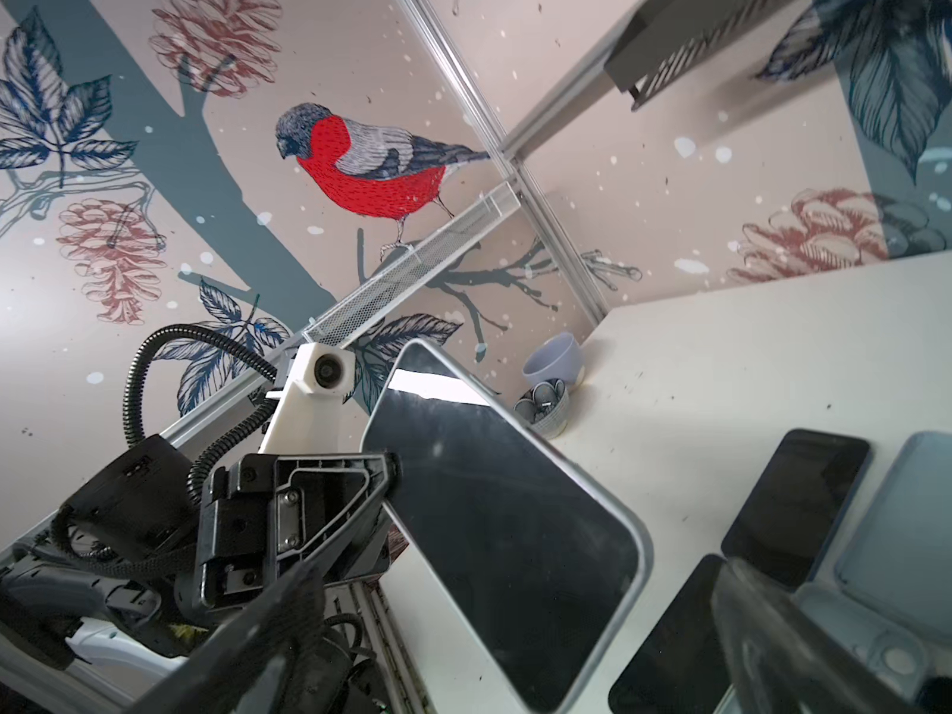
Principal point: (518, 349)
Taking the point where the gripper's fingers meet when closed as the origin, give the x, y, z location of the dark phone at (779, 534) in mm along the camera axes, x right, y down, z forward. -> (218, 94, 244)
